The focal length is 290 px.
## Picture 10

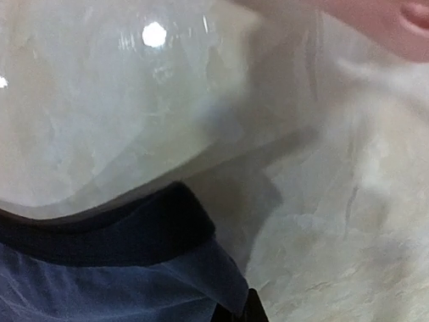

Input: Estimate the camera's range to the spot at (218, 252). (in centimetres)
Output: The z-distance from the camera to the spot at (218, 252) is 14.1cm.
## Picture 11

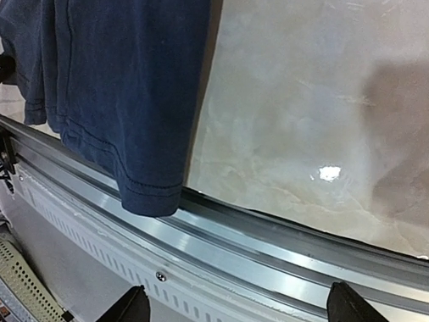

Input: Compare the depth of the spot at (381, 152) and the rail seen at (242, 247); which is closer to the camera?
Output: Measured from the camera, the closer of the spot at (381, 152) and the rail seen at (242, 247) is the spot at (381, 152).
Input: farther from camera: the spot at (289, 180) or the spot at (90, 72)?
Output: Between the spot at (289, 180) and the spot at (90, 72), the greater distance from the camera belongs to the spot at (90, 72).
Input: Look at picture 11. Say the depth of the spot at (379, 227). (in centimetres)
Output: Along the camera's viewing axis, the spot at (379, 227) is 11.5cm out.
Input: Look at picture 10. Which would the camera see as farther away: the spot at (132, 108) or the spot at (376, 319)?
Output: Ranking the spot at (132, 108) and the spot at (376, 319) by depth, the farther comes out as the spot at (376, 319).
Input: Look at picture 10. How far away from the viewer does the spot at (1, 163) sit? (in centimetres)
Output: Seen from the camera, the spot at (1, 163) lies at a depth of 13.1cm.
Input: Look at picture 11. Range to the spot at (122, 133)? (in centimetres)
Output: From where the picture was taken, the spot at (122, 133) is about 16.1cm away.
